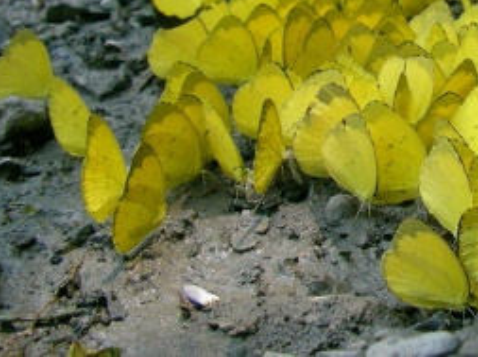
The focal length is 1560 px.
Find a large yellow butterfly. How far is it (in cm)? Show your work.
Pixel: (426, 269)
Endpoints: (395, 233), (461, 308)
Apparent size = √((461 − 395)² + (308 − 233)²) = 100 px
Real size ≈ 3.1 cm
Depth = focal length × real size ÷ apparent size = 1560 × 3.1 ÷ 100 = 48.4 cm
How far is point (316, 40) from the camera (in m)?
0.624
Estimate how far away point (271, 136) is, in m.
0.551
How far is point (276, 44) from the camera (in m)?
0.641
